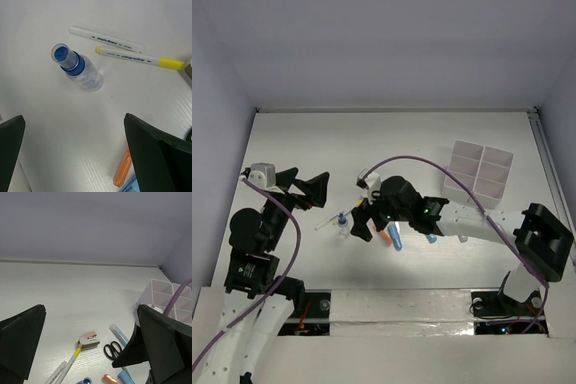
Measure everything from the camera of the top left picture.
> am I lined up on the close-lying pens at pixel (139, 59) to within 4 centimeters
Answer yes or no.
no
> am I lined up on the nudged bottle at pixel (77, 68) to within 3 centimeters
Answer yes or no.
yes
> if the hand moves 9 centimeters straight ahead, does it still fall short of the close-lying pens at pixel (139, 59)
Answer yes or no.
yes
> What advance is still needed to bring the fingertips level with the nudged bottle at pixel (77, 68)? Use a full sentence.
Only counting the approach direction, the nudged bottle at pixel (77, 68) is forward of the fingertip plane by 5.0 centimeters.
